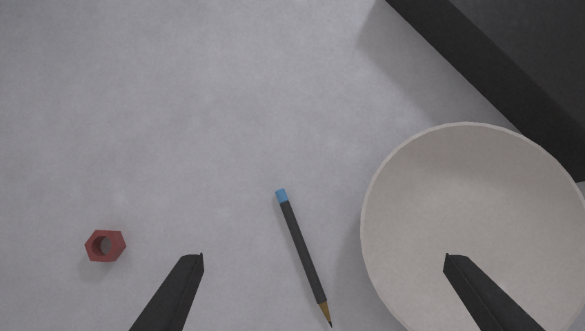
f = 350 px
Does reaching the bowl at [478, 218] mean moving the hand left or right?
right
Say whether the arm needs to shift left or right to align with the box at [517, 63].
right
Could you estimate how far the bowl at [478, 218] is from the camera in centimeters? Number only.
30.2
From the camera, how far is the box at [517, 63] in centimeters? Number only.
27.3
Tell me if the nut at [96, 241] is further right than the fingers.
No.
